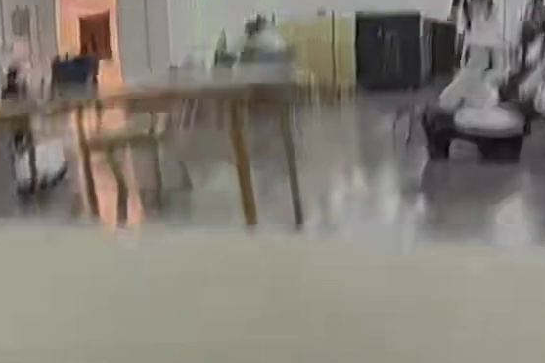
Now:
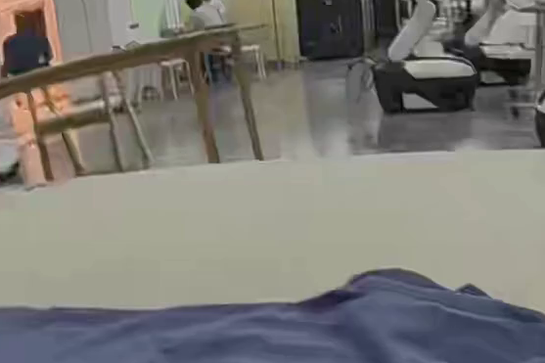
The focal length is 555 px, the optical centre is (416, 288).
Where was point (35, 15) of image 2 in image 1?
[99, 20]
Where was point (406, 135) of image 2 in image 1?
[449, 185]
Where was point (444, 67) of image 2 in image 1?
[493, 119]
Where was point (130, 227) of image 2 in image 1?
[141, 299]
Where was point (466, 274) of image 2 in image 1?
out of view
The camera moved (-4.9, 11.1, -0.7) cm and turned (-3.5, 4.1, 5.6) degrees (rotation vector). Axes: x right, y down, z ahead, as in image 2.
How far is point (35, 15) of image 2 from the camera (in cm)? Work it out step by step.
Match in image 1: (99, 20)
Lens distortion: too large to triangulate
Depth ≈ 562.7 cm
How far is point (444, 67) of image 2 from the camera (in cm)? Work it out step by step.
Match in image 1: (493, 119)
Lens distortion: too large to triangulate
Depth ≈ 355.5 cm
